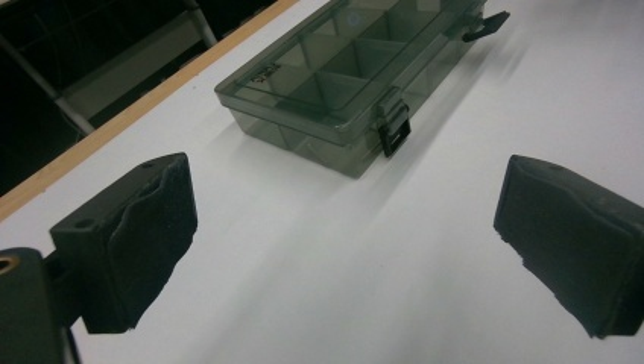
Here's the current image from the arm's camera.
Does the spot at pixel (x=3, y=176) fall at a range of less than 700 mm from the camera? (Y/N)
N
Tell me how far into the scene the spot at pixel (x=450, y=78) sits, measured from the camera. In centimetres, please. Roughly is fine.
Somewhere near 26 cm.
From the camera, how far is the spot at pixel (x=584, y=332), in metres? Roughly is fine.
I'd estimate 0.13 m.
